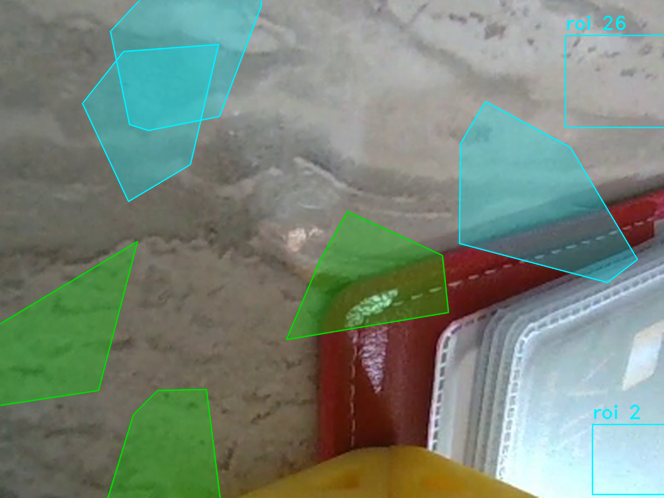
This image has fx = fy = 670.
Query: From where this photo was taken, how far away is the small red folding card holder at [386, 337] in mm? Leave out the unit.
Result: 82
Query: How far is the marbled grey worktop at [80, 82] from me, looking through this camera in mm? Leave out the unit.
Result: 55
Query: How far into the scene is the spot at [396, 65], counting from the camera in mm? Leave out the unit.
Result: 70
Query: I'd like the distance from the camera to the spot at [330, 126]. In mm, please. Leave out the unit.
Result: 69
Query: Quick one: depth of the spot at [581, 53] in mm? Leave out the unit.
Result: 85
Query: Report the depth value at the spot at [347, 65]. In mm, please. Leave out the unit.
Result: 67
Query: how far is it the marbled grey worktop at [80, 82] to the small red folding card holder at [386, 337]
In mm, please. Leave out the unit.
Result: 45
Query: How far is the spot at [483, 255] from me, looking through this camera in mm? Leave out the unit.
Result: 87
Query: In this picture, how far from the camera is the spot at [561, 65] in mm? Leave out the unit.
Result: 83
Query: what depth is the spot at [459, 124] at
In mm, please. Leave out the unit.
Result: 79
